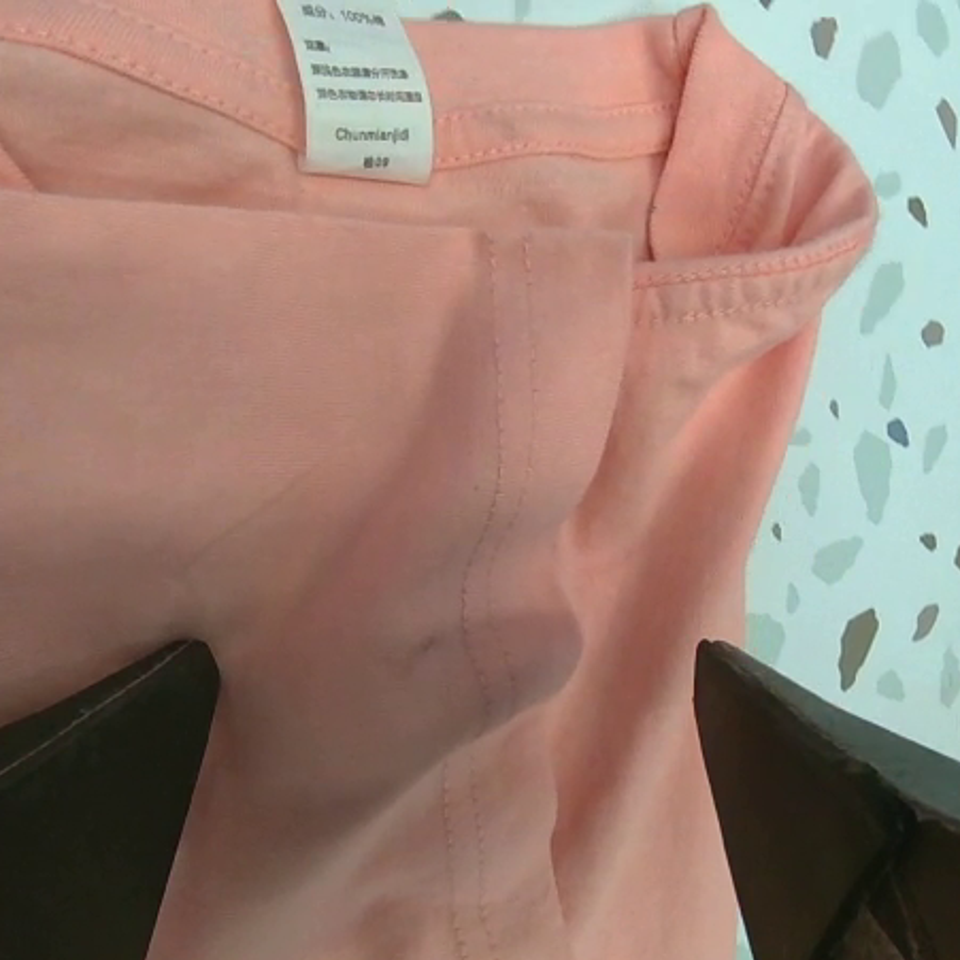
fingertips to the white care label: 10 cm
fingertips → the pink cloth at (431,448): 4 cm
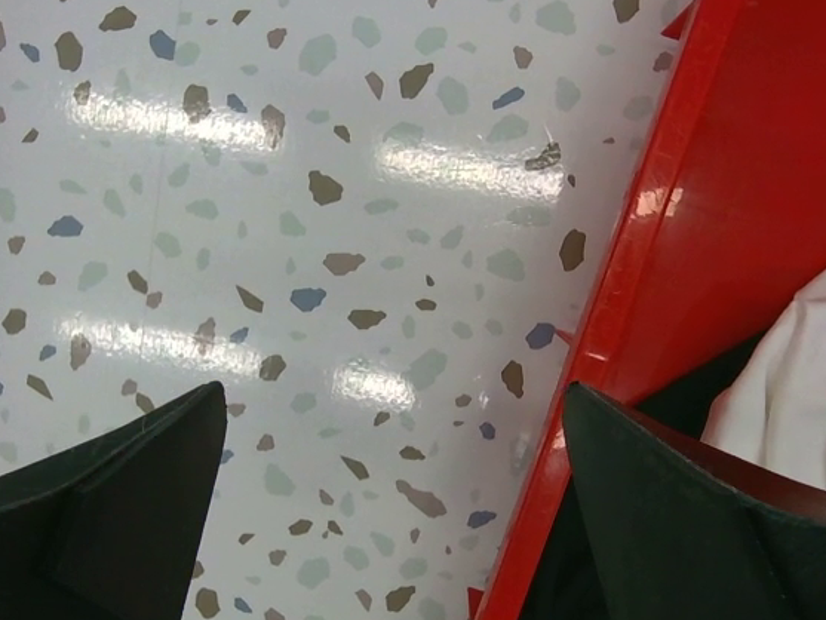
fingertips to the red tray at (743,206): 22 cm
